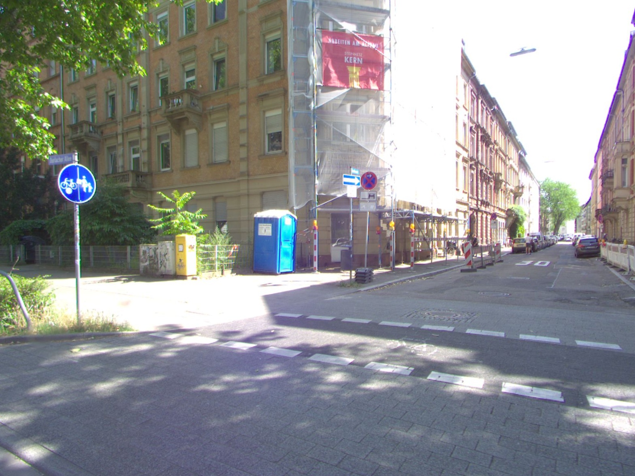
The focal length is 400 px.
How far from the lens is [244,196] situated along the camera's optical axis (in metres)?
19.5

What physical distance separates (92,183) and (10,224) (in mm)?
22576

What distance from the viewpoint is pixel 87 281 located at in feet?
42.1

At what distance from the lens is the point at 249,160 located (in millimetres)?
19462

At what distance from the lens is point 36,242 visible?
21657 mm

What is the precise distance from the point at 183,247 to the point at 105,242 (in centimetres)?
591

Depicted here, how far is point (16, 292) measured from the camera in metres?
6.27

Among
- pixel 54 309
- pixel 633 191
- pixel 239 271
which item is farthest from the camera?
pixel 633 191

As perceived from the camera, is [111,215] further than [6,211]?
No

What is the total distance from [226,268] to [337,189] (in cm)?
638

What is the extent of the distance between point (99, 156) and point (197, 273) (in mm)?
19246

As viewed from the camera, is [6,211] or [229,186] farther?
[6,211]

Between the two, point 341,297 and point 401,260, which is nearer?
point 341,297

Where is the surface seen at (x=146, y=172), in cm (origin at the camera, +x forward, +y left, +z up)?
(2351, 997, 367)

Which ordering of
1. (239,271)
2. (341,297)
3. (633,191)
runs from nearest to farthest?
(341,297) < (239,271) < (633,191)

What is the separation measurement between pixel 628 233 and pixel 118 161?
131 feet

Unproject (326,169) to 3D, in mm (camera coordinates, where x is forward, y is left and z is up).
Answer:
(15366, -347, 2531)

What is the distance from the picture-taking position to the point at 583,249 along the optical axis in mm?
28894

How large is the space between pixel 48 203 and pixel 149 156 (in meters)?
7.41

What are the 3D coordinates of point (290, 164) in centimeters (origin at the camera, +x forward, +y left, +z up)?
(1654, 112, 292)

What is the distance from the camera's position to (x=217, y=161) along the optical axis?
69.5 ft

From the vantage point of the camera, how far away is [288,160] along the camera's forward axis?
717 inches

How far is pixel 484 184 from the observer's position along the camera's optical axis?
131ft
